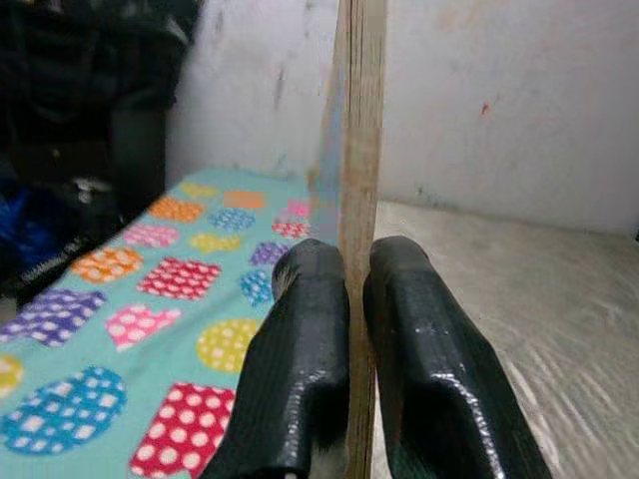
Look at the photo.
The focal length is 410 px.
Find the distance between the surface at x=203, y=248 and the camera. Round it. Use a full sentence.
The surface at x=203, y=248 is at a depth of 37 inches.

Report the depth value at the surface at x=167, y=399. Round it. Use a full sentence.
The surface at x=167, y=399 lies at roughly 22 inches from the camera.

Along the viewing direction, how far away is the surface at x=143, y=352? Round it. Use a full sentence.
In this image, the depth of the surface at x=143, y=352 is roughly 24 inches.

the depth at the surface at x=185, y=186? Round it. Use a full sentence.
The camera sees the surface at x=185, y=186 at a depth of 50 inches.

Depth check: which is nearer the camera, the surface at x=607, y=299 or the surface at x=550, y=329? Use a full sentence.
Between the surface at x=607, y=299 and the surface at x=550, y=329, the one more in the foreground is the surface at x=550, y=329.

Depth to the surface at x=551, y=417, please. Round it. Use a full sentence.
The image puts the surface at x=551, y=417 at a depth of 25 inches.

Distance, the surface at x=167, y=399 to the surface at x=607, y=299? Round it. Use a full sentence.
The real-world distance between the surface at x=167, y=399 and the surface at x=607, y=299 is approximately 42 inches.

